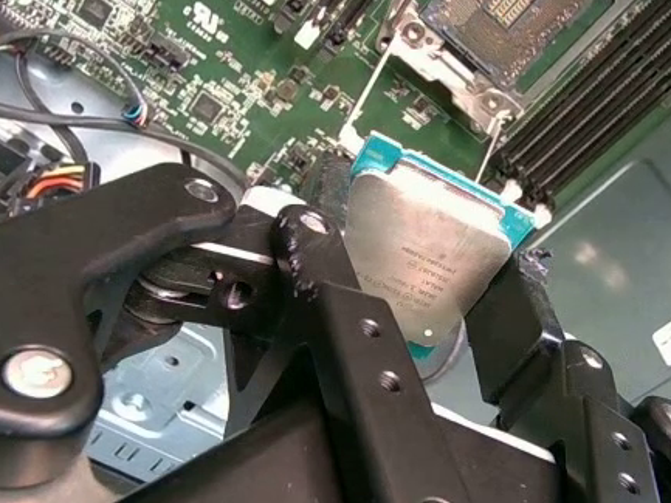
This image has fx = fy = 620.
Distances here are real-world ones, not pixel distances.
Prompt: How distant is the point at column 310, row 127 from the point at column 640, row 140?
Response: 0.15 m

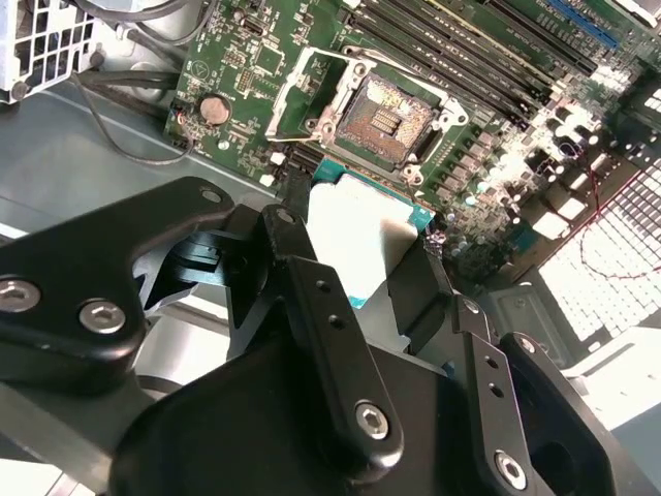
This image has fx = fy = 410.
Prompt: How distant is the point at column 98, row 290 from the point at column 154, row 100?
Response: 0.29 m

